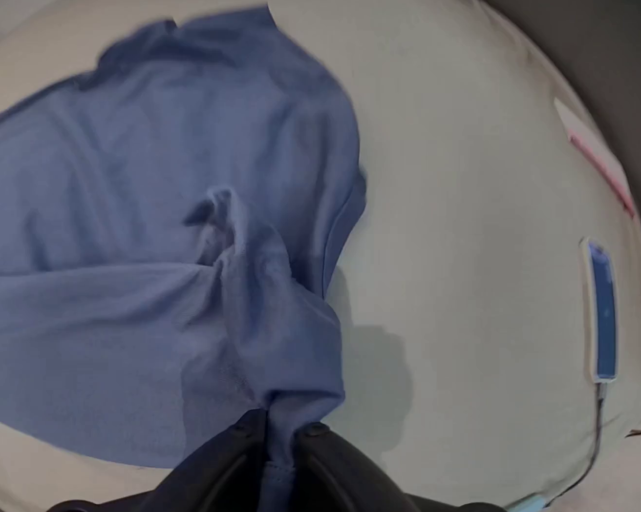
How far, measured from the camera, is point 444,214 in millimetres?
220

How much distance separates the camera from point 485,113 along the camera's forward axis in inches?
10.75

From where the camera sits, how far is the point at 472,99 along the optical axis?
0.913 feet

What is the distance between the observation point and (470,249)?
0.703 feet

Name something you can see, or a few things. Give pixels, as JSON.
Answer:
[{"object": "shirt", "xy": [127, 206]}, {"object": "cable", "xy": [598, 419]}]

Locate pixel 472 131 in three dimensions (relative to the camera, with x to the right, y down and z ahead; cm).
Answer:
(16.3, -13.6, 25.4)

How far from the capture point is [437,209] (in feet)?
0.724

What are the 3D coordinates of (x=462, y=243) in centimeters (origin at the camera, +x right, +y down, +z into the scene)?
(11.8, -1.4, 21.5)

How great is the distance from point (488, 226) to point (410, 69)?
0.668 ft

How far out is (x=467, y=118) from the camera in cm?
26.1

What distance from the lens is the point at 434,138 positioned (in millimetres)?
241

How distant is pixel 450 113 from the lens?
0.258 metres
